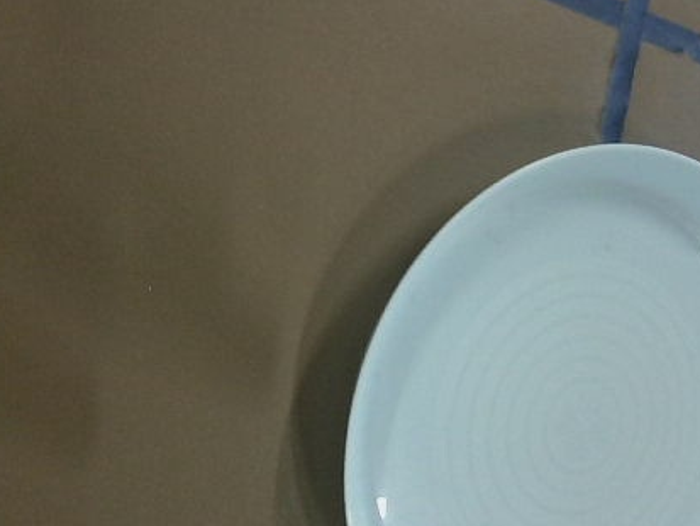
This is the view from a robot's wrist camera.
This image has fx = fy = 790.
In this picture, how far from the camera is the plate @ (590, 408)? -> It's about 26.5 centimeters away.
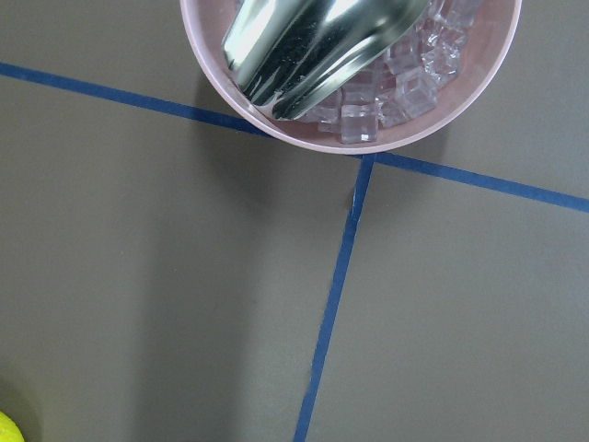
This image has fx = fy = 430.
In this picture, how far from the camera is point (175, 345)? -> It's about 35.6 centimeters away.
